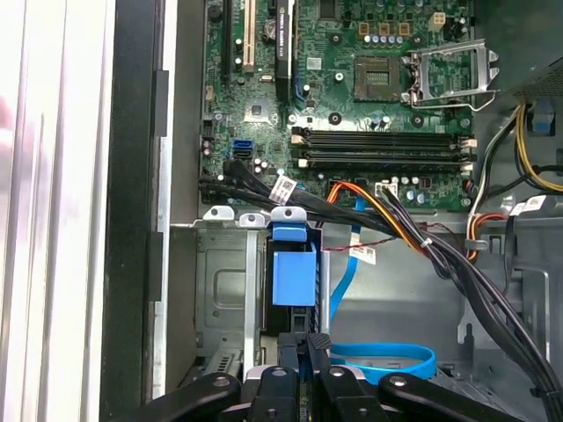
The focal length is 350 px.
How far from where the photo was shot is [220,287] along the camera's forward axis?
32.2cm

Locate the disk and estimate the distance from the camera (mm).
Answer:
(294,280), 169 mm

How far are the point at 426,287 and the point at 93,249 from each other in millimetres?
316

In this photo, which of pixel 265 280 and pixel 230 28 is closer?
pixel 265 280

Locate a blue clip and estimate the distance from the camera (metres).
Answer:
[288, 231], 0.166 metres

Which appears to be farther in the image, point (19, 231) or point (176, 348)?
point (19, 231)

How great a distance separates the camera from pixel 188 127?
27.0 centimetres

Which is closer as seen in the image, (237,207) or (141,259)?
(141,259)

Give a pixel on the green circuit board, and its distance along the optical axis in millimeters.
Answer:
(352,87), 317 millimeters

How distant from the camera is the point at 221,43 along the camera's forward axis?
0.319 m

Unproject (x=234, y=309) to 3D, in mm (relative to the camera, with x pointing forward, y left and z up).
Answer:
(321, 41, -87)

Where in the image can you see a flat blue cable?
(387, 351)

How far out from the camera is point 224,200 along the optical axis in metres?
0.310

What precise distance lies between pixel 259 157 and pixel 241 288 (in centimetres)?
12.1

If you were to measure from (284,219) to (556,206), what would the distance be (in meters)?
0.189

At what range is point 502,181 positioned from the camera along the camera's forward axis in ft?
1.056

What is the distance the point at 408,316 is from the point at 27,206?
37.8cm

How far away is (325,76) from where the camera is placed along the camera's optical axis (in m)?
0.318

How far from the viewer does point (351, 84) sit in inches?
12.50

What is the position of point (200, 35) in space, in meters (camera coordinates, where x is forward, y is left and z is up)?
(0.311, 0.071, 0.161)

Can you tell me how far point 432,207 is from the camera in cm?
31.5
